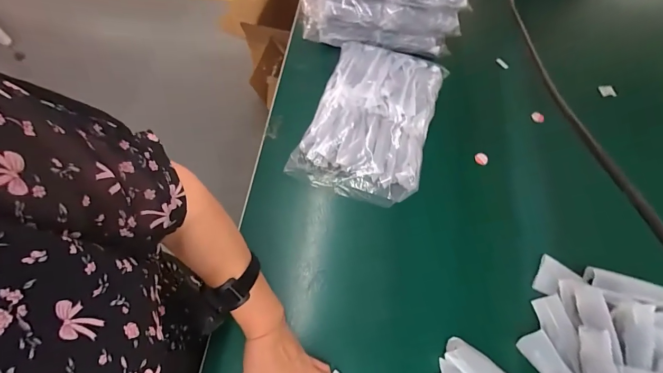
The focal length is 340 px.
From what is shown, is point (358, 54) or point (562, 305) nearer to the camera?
point (562, 305)

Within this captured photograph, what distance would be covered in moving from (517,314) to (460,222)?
0.198 m

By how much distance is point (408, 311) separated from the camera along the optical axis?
674mm

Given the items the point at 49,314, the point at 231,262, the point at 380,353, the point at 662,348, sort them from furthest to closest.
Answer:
the point at 380,353, the point at 662,348, the point at 231,262, the point at 49,314

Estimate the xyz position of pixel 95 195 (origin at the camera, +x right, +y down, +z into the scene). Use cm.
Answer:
(-15.3, 0.6, 22.0)

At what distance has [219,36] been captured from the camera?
210.9cm

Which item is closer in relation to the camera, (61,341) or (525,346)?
(61,341)

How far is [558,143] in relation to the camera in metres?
0.645

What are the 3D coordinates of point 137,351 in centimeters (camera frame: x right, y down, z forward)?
(-12.7, 10.8, 22.2)

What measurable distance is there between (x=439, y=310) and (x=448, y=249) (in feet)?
0.408

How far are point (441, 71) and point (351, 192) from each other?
31.2cm

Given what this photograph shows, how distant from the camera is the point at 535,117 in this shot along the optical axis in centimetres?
69.1

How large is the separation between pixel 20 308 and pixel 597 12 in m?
1.266

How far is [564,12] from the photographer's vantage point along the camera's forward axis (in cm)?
95.4

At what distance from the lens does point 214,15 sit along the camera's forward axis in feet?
6.692

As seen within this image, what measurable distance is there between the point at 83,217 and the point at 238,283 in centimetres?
20.8

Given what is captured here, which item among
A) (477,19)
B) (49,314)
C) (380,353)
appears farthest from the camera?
(477,19)

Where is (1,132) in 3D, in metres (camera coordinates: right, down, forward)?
(-0.163, -0.027, 0.168)

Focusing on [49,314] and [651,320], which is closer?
[49,314]

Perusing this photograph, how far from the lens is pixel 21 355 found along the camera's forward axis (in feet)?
0.531

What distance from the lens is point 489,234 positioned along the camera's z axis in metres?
0.685

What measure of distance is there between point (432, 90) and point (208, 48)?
1932 millimetres

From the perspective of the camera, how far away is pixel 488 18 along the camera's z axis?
0.783 meters
